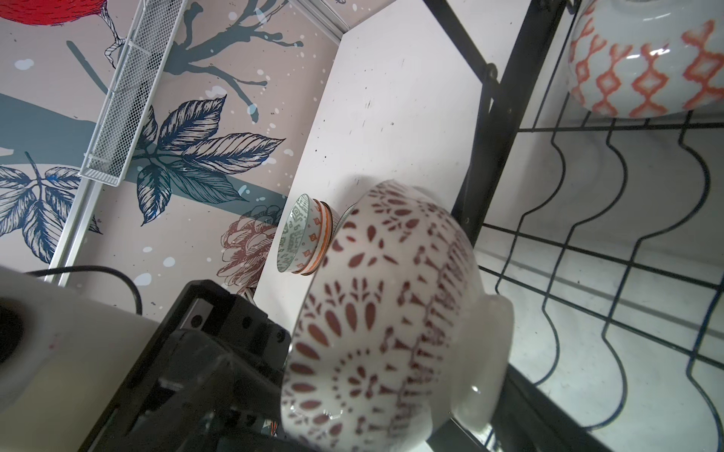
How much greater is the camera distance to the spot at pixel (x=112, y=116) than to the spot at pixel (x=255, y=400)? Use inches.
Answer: approximately 14.7 inches
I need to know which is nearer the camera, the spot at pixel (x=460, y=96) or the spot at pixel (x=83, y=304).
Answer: the spot at pixel (x=83, y=304)
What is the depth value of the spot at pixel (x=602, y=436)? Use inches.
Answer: approximately 6.3 inches
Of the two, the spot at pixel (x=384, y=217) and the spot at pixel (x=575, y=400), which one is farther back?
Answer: the spot at pixel (x=575, y=400)
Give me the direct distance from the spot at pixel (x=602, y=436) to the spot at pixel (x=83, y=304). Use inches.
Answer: approximately 11.2 inches
